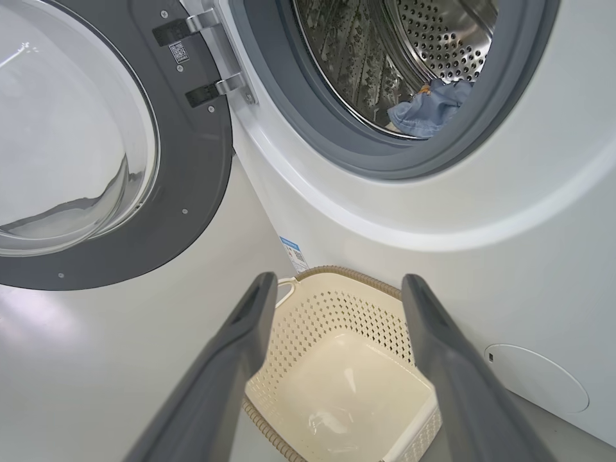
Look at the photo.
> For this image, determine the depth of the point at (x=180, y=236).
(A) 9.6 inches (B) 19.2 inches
B
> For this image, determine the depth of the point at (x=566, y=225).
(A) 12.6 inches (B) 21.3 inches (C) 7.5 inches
C
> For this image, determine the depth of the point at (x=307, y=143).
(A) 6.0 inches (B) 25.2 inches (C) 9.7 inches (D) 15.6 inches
D
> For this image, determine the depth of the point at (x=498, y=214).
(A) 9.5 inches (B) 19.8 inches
A
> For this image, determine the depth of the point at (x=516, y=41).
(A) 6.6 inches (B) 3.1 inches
A
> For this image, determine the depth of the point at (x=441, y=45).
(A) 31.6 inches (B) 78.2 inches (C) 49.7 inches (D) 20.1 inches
D
